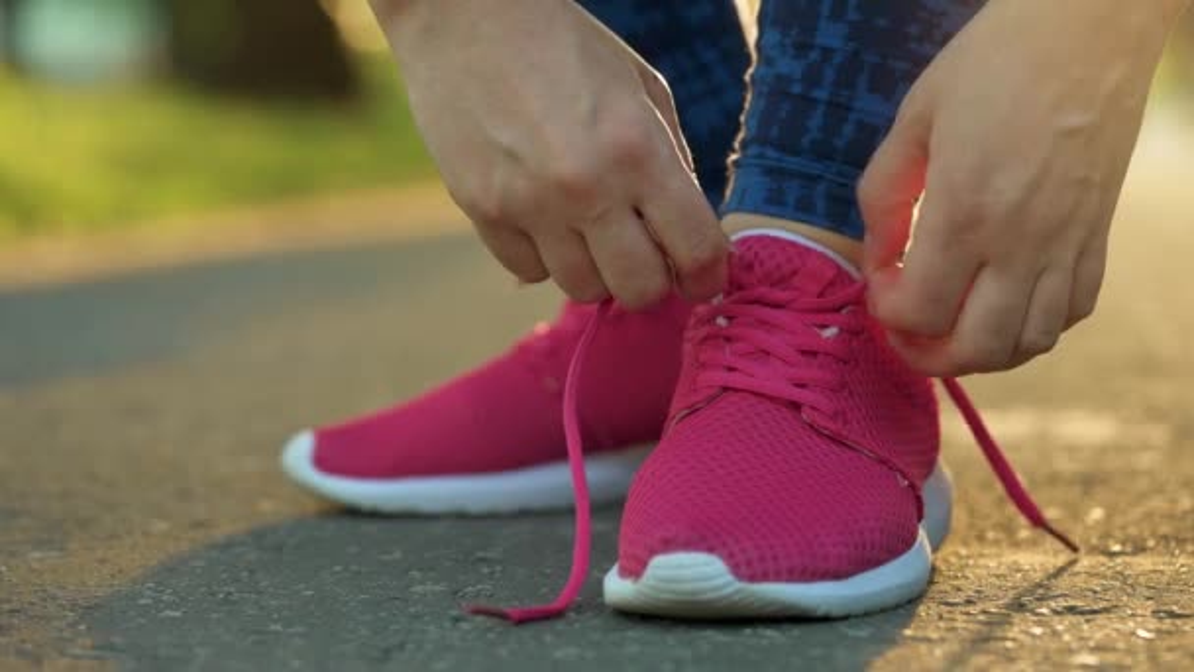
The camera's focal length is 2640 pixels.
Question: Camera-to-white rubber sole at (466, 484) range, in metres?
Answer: 0.964 m

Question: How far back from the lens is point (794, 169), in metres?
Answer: 0.831 m

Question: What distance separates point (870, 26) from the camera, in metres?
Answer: 0.834 m

